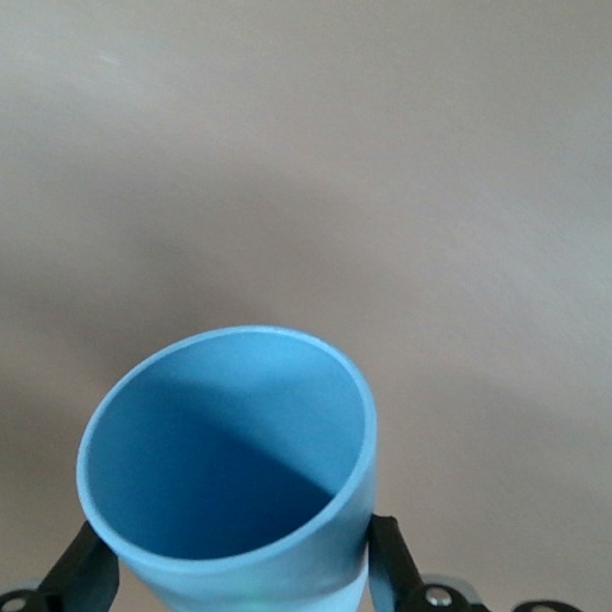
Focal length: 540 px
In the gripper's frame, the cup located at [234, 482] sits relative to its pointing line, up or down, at 7 mm up.
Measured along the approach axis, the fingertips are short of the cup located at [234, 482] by 25 mm.
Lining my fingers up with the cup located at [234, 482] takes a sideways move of 4 mm to the left.
